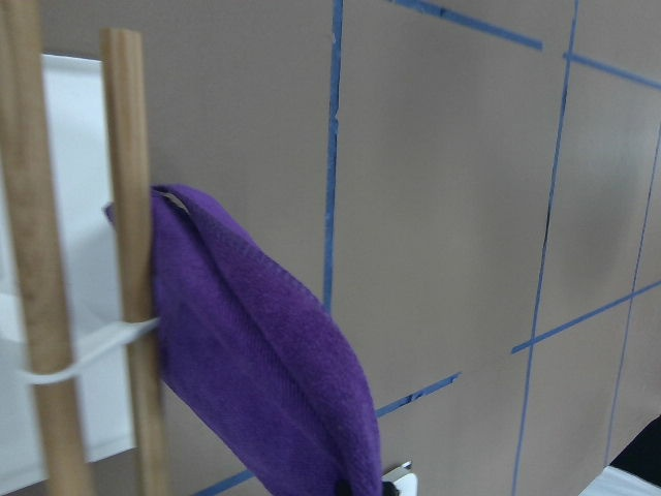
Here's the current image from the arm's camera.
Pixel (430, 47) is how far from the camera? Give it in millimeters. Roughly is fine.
The camera sees pixel (430, 47) at a depth of 452 millimetres.

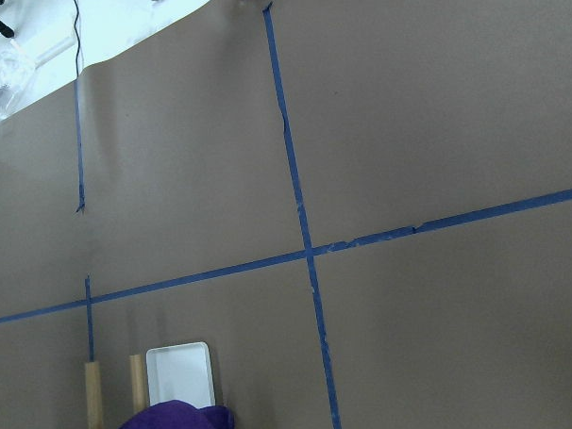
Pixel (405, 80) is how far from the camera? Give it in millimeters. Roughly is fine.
The camera sees pixel (405, 80) at a depth of 502 millimetres.

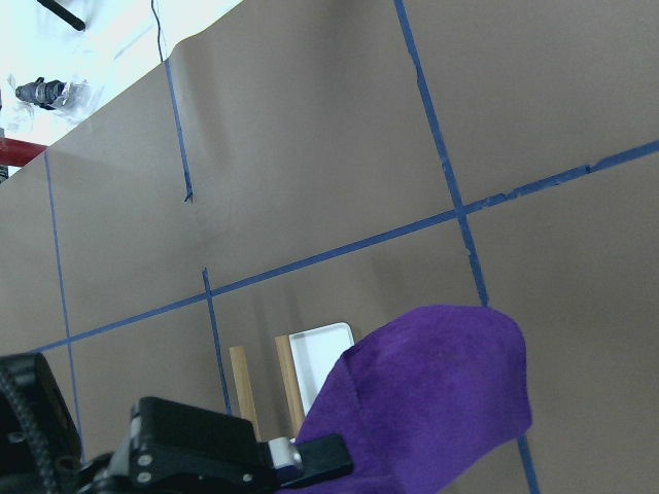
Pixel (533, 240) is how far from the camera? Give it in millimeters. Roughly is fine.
The camera sees pixel (533, 240) at a depth of 478 millimetres.

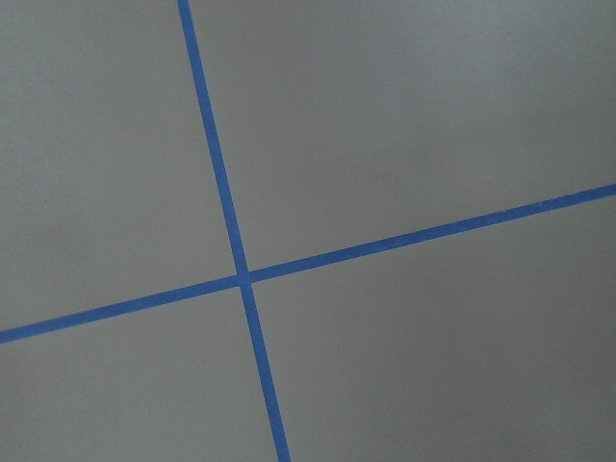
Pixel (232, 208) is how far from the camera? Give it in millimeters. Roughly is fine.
The camera sees pixel (232, 208) at a depth of 391 millimetres.

